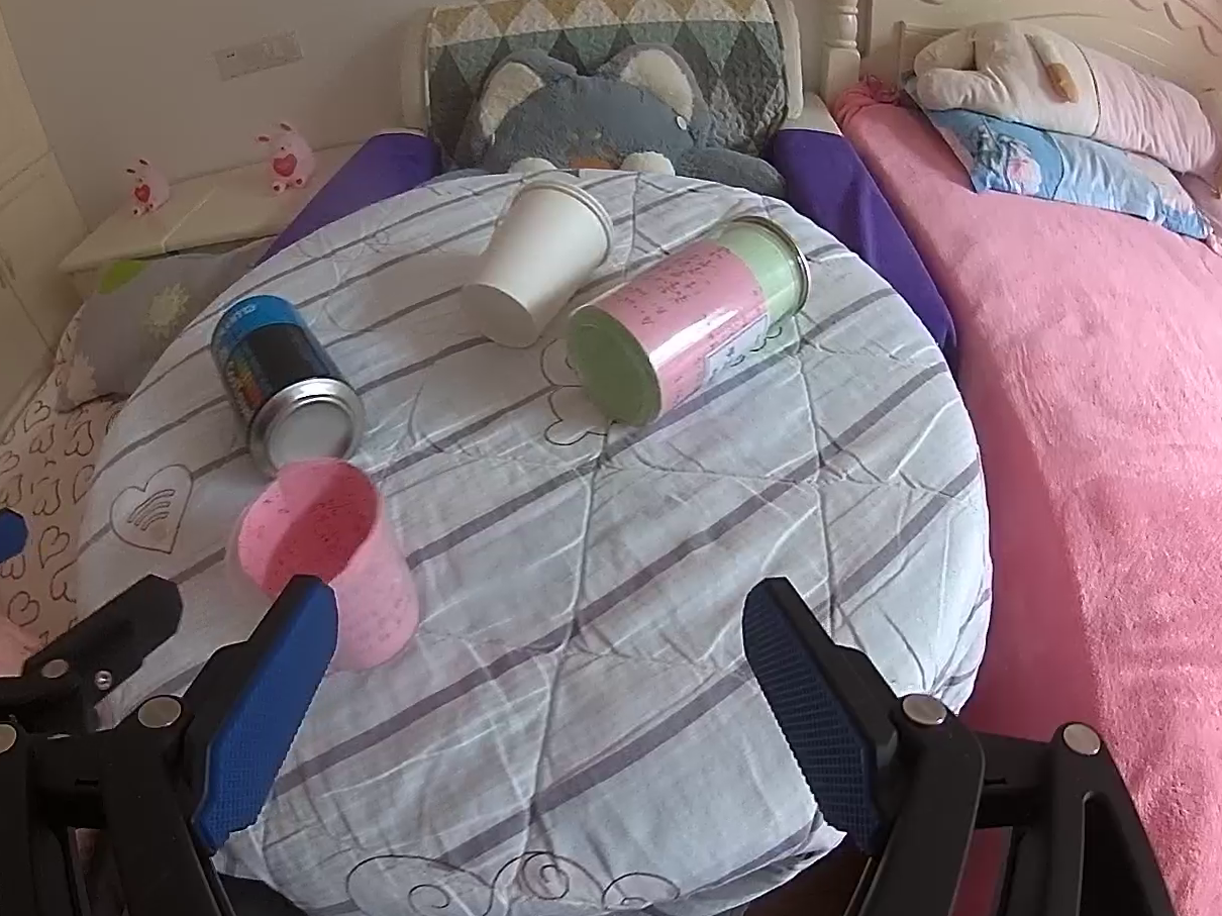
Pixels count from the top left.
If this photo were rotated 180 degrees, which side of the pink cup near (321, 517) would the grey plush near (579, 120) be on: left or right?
left
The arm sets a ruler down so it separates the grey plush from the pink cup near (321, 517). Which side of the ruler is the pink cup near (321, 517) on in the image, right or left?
left
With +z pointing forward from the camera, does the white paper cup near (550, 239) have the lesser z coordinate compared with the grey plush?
yes
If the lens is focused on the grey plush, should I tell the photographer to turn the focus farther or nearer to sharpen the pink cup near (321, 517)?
nearer
